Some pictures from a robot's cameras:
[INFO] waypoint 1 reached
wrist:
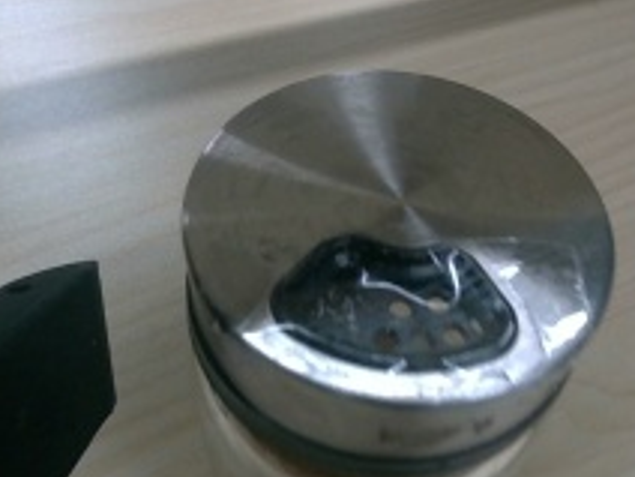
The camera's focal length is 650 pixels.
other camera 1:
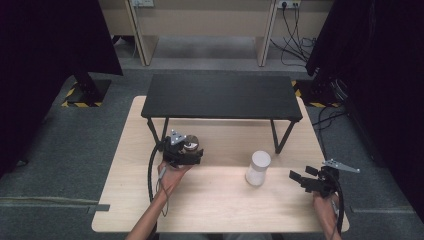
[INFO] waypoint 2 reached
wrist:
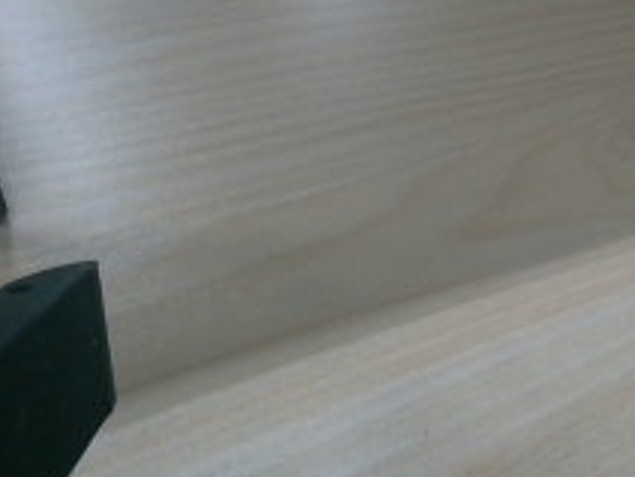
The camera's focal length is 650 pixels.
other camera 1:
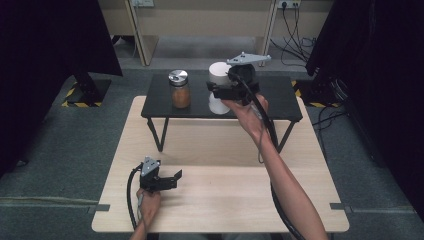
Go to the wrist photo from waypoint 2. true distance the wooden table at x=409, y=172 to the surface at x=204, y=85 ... 72 millimetres
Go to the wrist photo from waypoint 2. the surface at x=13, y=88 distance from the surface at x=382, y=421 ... 146 millimetres
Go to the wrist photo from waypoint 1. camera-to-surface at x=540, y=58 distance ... 299 millimetres
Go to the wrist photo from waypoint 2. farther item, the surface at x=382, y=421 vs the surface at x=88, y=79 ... the surface at x=88, y=79
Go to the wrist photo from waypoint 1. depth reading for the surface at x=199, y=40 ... 292 millimetres
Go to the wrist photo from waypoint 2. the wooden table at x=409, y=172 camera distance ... 189 millimetres
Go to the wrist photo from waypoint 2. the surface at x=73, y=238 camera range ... 158 millimetres
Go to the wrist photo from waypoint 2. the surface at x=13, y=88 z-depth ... 197 millimetres
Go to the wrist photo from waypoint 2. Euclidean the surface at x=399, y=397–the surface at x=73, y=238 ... 85 millimetres
